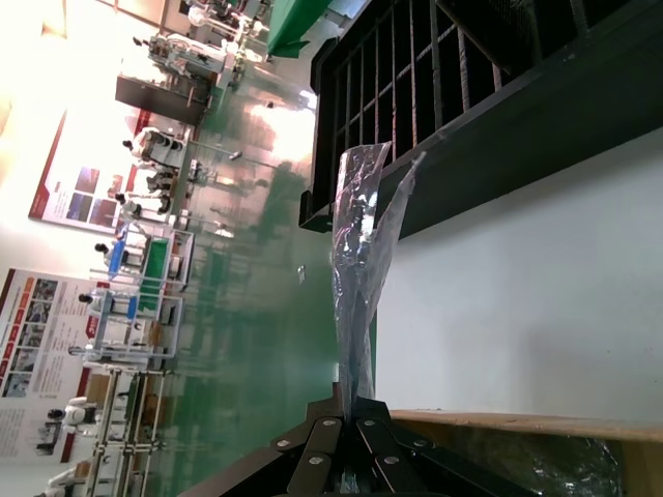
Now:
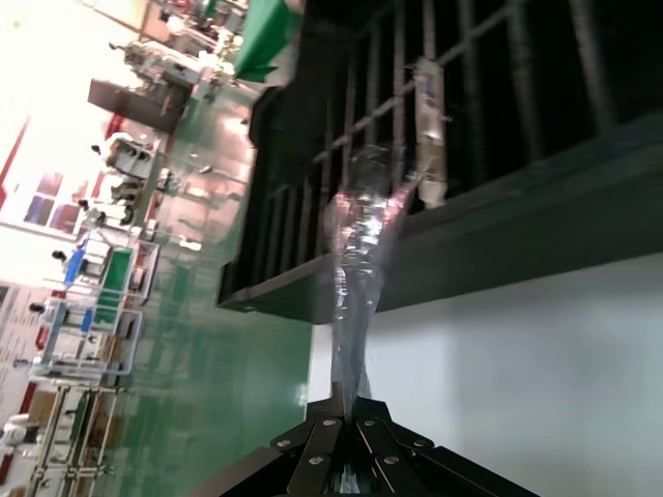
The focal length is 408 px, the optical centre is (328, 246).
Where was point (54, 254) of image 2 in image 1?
[96, 247]
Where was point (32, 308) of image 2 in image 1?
[81, 298]
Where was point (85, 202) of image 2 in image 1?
[121, 196]
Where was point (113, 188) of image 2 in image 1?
[149, 179]
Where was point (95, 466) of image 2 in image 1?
[150, 442]
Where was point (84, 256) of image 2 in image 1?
[124, 247]
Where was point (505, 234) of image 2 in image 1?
[559, 106]
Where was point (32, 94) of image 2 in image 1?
[65, 96]
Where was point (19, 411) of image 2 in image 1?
[76, 394]
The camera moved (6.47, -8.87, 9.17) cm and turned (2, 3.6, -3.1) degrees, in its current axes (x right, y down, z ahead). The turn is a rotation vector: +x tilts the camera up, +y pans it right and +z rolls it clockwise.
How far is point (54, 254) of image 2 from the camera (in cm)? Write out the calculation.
In image 1: (96, 247)
Lens distortion: small
With the camera's turn undone = (96, 247) rotated by (-2, -3.6, 3.1) degrees = (61, 248)
Parallax in x = 61 - 54 = 7 px, too small to triangulate
Depth ≈ 602.2 cm
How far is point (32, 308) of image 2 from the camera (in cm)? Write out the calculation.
In image 1: (81, 298)
Lens distortion: small
With the camera's turn undone = (81, 298) rotated by (-2, -3.6, 3.1) degrees = (40, 300)
Parallax in x = 40 - 32 = 8 px, too small to triangulate
Depth ≈ 598.5 cm
